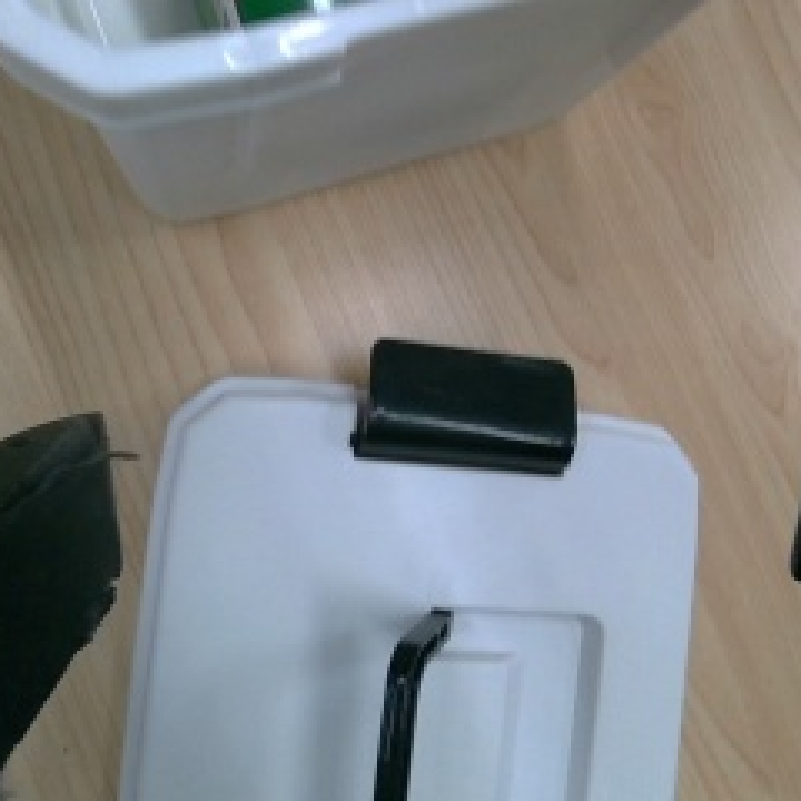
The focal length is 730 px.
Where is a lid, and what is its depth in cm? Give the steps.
Pixel: (358, 585)
Endpoints: (145, 583), (690, 634)
Apparent size = sqrt((690 - 145)**2 + (634 - 583)**2) = 547 px
Physical size ~ 17.9 cm
Distance from the camera = focal length * physical size / apparent size = 730 * 17.9 / 547 = 23.9 cm
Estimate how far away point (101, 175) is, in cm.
23.2
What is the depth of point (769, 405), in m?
0.28
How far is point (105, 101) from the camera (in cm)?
11.7
